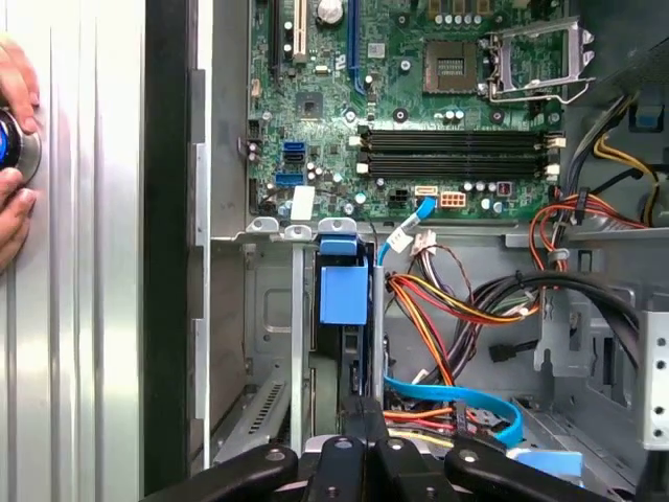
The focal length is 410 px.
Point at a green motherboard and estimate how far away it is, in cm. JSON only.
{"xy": [412, 78], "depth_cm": 32.0}
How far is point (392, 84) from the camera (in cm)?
32.1
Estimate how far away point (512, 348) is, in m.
0.333
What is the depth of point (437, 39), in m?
0.319
